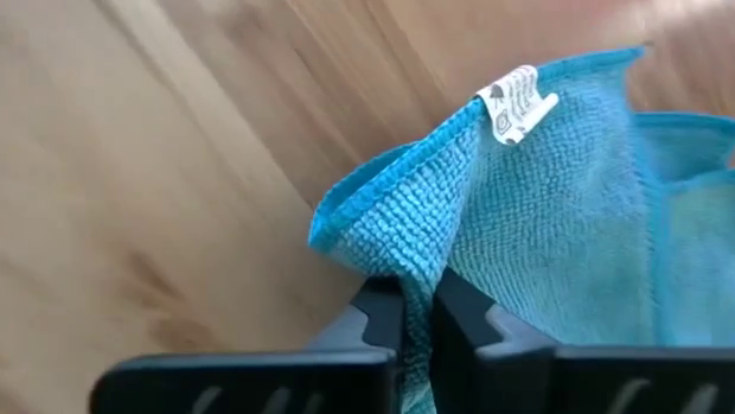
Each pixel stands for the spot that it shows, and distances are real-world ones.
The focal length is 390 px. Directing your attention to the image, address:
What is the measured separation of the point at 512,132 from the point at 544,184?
22 mm

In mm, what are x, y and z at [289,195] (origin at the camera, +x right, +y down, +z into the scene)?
(-23, -4, 115)

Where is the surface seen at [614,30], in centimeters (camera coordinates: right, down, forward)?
(8.6, -6.2, 13.1)

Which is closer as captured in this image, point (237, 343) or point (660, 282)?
point (237, 343)

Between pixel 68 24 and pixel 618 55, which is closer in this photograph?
pixel 68 24

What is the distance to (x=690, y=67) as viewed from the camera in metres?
0.137

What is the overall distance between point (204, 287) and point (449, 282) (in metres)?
0.072

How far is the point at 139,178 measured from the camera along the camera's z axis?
0.108 m

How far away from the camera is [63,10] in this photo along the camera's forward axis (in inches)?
4.00

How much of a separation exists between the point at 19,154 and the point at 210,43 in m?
0.058

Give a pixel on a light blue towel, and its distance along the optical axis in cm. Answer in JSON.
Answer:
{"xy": [560, 217], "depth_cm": 12.5}

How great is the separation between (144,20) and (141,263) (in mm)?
67

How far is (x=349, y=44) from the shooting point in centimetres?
11.6

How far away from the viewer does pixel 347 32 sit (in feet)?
0.378

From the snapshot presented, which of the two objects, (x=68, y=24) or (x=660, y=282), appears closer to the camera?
(x=68, y=24)

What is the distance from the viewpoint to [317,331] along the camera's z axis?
12.0cm

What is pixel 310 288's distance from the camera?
11.8 cm

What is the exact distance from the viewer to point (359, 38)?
0.116 metres
